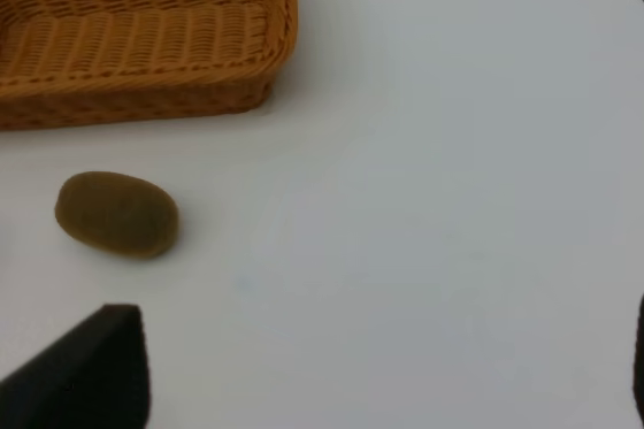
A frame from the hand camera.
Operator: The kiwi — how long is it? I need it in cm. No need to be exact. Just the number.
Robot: 8
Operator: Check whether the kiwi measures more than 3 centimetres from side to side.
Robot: Yes.
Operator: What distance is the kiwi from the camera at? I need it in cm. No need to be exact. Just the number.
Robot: 43
